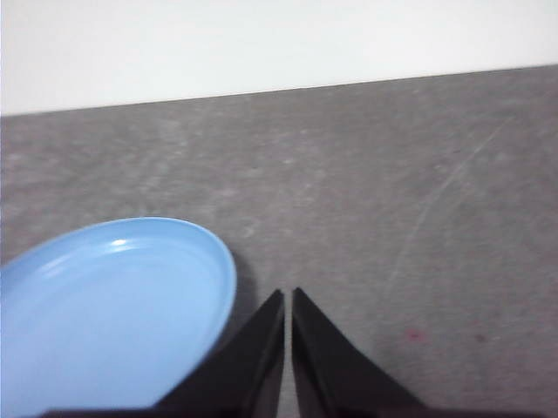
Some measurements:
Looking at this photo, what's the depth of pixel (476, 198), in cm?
35.8

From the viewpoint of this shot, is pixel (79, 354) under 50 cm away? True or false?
true

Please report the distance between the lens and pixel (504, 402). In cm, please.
20.5

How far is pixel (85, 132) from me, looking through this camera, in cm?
62.5

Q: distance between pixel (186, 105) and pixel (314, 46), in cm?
24.0

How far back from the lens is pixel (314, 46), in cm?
65.9

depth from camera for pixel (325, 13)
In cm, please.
63.0

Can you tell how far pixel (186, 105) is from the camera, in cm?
68.4

